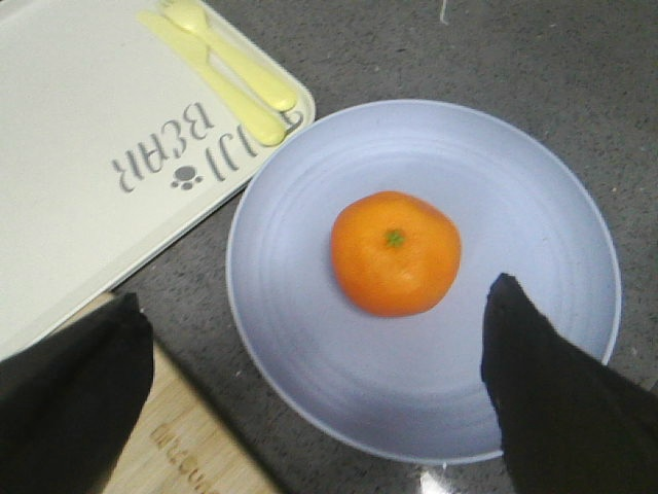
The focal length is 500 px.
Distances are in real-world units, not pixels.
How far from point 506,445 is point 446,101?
0.306m

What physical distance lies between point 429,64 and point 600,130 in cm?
12.9

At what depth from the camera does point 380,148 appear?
1.120ft

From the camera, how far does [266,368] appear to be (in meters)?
0.271

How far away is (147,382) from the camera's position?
10.1 cm

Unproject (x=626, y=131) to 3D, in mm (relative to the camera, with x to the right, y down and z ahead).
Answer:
(203, -64, 348)

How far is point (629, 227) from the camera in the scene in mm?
319

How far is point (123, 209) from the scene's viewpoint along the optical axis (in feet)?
1.110

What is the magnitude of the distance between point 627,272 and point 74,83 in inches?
15.90

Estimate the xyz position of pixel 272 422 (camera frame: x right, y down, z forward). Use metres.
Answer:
(-0.032, 0.111, 0.284)

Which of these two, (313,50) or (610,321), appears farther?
(313,50)

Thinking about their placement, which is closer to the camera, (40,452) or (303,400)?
(40,452)

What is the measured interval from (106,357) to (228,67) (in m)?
0.329

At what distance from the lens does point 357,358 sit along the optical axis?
29.3cm

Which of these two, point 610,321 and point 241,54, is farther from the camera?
point 241,54

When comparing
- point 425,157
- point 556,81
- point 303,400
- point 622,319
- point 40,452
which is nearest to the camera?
point 40,452

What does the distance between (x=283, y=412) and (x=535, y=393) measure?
0.223 m

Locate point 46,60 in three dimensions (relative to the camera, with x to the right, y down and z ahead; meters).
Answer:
(-0.220, -0.127, 0.395)

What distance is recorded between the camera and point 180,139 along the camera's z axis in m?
0.361

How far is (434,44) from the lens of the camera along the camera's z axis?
1.276 ft

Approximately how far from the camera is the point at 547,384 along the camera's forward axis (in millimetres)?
83

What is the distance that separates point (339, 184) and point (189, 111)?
0.129m

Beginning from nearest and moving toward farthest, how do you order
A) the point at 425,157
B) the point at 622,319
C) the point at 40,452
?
the point at 40,452 → the point at 622,319 → the point at 425,157
